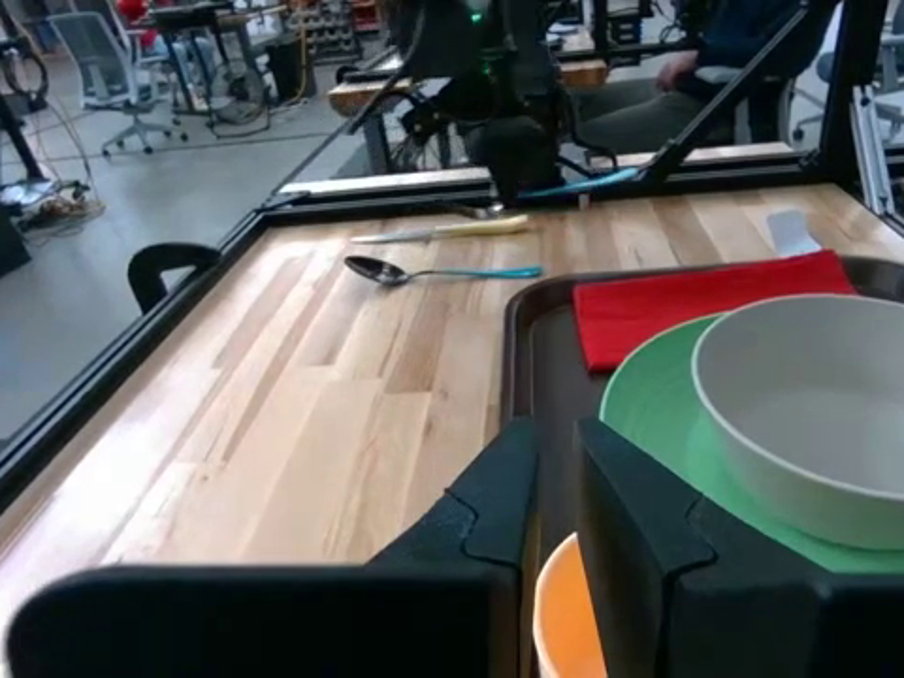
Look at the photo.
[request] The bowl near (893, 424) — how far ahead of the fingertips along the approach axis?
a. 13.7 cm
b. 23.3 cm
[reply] b
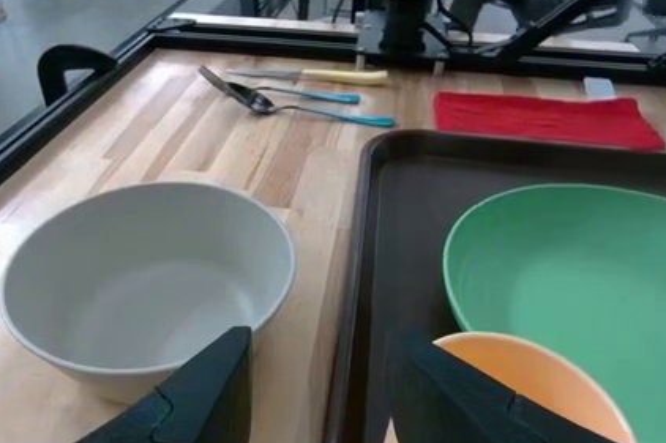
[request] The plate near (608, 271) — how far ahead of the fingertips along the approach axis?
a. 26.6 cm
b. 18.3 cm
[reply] a
